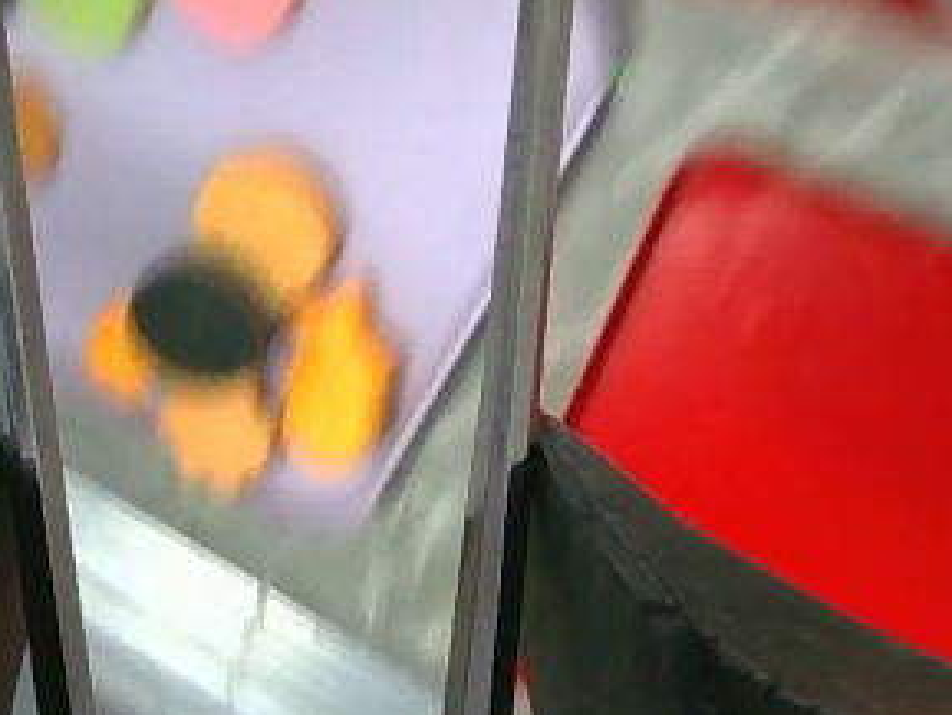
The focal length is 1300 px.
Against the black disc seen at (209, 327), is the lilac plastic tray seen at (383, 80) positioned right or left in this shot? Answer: Right
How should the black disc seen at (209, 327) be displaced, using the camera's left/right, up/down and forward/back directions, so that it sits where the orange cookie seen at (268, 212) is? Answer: 0.019 m to the right, then 0.036 m up, then 0.009 m back
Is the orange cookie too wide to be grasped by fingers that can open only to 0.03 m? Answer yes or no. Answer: Yes
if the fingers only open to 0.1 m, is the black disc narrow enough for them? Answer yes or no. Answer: Yes
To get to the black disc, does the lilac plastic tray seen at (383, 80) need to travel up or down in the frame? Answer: Down
